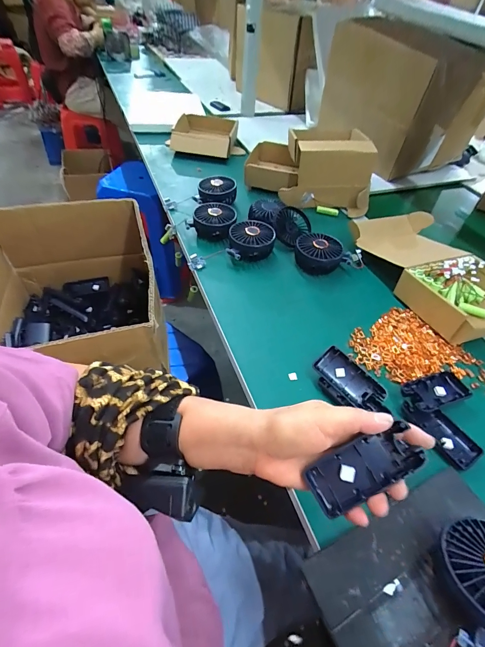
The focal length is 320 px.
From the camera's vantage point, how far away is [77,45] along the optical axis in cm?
159.9

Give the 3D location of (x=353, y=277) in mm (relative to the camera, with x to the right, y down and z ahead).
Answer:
(205, -84, 594)

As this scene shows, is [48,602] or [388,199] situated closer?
[48,602]

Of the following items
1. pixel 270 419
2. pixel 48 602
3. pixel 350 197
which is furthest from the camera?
pixel 350 197

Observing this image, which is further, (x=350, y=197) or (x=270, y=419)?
(x=350, y=197)

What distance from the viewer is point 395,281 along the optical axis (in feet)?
1.853

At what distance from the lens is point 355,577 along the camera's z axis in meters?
0.283

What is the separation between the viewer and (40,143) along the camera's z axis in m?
2.259

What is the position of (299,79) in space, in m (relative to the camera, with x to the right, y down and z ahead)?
(0.211, -0.898, 1.191)

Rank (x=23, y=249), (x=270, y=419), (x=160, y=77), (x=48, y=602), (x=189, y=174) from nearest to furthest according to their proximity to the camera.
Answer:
(x=48, y=602) < (x=270, y=419) < (x=23, y=249) < (x=189, y=174) < (x=160, y=77)

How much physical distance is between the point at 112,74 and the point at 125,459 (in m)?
2.058

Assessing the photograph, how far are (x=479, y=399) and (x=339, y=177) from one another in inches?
20.42

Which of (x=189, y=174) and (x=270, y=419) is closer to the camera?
(x=270, y=419)

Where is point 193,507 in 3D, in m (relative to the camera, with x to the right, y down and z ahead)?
(-0.042, 0.157, 0.274)

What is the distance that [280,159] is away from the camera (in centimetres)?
88.2

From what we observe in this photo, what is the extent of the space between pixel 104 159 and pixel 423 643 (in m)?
2.391

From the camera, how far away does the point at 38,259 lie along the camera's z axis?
0.674 meters

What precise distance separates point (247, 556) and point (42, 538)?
16.17 inches

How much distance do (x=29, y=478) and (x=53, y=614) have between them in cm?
6.3

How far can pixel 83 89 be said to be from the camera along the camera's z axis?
6.070ft

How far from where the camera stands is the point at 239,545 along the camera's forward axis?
1.607 ft

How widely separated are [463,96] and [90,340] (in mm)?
979

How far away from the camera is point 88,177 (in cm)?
176.4
